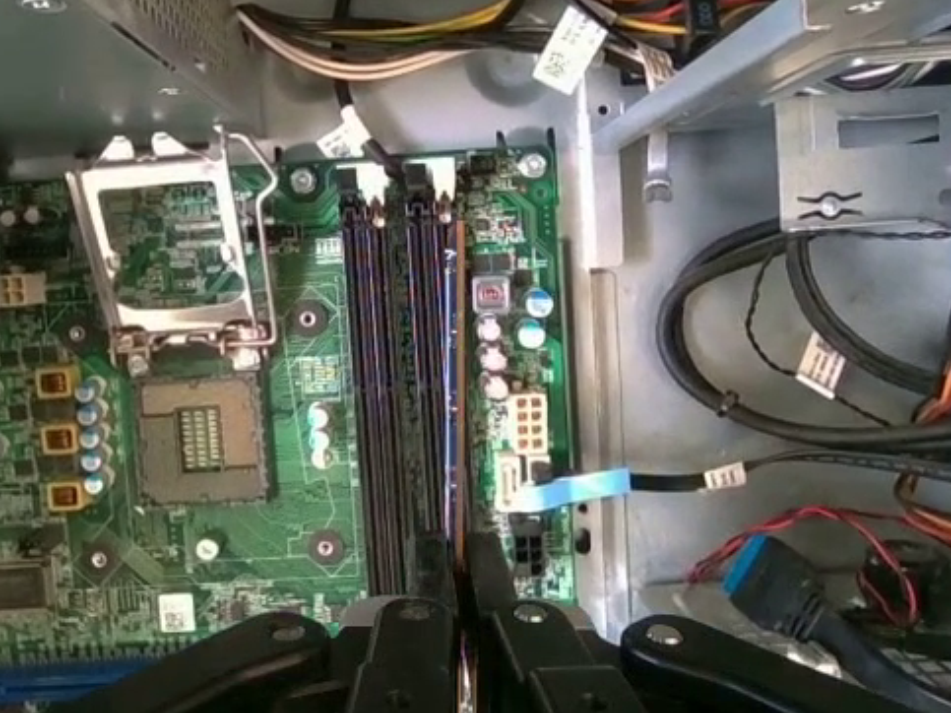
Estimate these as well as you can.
How far does the camera sit from the processor socket in inches?
~9.9 inches.

Tell me how wide the processor socket is. Answer in inches.
~1.6 inches.

